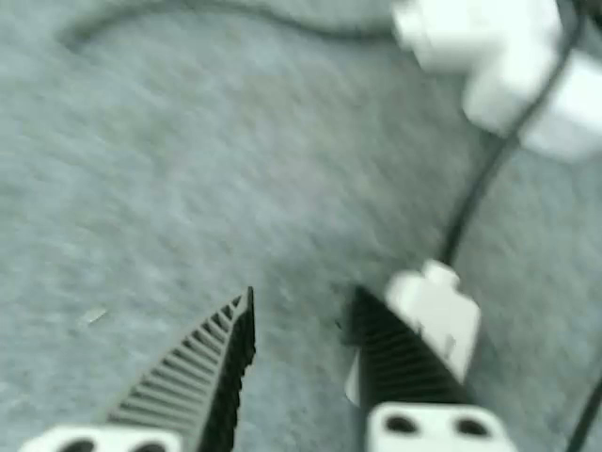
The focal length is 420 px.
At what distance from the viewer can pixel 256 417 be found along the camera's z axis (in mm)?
153

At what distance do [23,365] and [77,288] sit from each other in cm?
3.2

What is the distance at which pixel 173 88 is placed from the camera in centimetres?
16.2

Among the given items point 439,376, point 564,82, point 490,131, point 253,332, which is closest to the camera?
point 439,376

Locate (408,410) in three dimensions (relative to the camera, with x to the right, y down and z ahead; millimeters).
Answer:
(19, 32, 74)

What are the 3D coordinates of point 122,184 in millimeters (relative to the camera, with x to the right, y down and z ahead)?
(-65, -16, 157)

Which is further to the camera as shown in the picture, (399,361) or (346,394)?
(346,394)

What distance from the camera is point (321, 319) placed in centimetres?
15.8

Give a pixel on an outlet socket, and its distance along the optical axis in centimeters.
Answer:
[435,307], 14.5 centimeters

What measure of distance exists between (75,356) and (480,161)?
0.551ft

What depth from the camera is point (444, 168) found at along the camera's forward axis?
168 millimetres

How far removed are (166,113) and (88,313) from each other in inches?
3.07

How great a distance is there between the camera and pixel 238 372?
0.340ft

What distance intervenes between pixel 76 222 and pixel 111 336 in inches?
1.69

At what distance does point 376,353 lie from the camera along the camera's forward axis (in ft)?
0.309

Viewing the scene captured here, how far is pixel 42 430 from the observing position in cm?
14.7

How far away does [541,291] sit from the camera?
0.547 feet

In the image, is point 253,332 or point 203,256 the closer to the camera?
point 253,332
